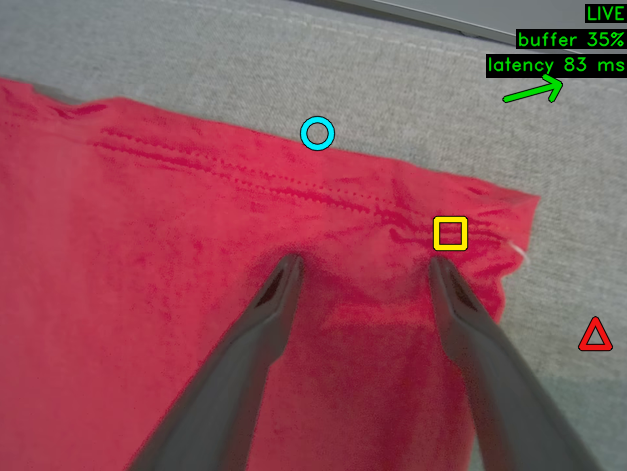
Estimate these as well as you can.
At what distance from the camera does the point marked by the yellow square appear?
Around 0.10 metres
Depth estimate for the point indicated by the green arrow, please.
Around 0.11 metres
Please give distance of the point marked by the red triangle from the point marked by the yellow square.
Around 0.06 metres
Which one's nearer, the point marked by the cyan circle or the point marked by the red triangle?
The point marked by the red triangle
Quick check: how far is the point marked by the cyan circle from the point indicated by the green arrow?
Around 0.10 metres
